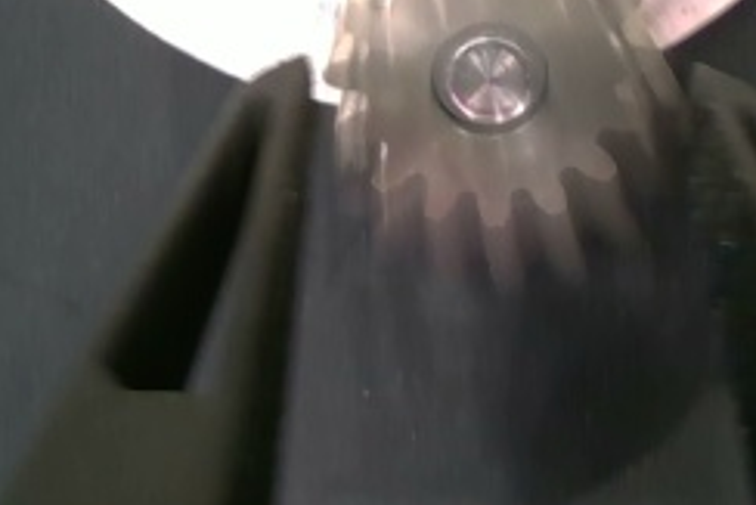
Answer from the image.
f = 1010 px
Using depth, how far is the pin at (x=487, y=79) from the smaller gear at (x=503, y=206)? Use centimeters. ~1.5 centimeters
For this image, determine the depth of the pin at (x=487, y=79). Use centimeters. ~11.2 centimeters
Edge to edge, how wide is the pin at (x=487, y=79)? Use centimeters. ~1.2 centimeters
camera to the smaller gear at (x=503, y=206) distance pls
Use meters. ~0.115 meters
